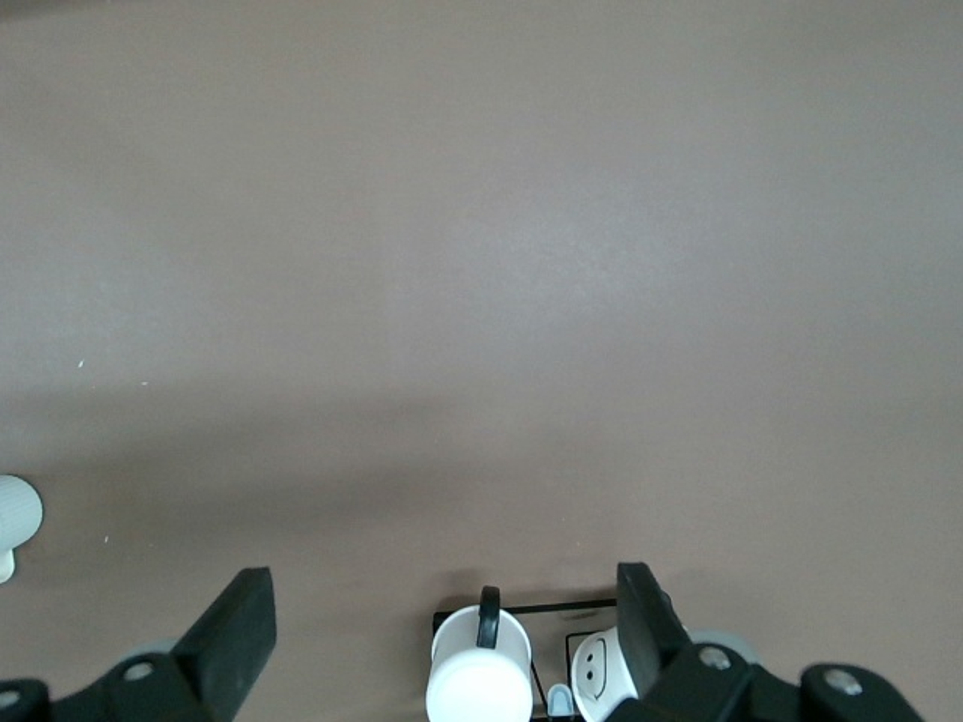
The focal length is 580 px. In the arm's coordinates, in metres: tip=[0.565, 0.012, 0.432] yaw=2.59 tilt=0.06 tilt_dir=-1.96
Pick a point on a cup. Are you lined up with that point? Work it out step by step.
Cup: pixel (479, 683)
Going straight down, the gripper lands at: (474, 396)
Offset right in the image: about 0.003 m
Offset up in the image: about -0.215 m
Image right, in the arm's axes = (cos(yaw), sin(yaw)) = (cos(2.59), sin(2.59)) = (-0.852, 0.524)
Image up, in the arm's axes = (-sin(yaw), cos(yaw)) = (-0.524, -0.852)
Move = offset right * image right + offset up * image up = 0.003 * (-0.852, 0.524) + (-0.215) * (-0.524, -0.852) = (0.110, 0.185) m
Target = tip + move = (0.565, 0.012) + (0.110, 0.185) = (0.675, 0.197) m
Length of the move = sqrt(0.110^2 + 0.185^2) = 0.215 m
Lined up (within 0.02 m)? 0.215 >= 0.02, so no
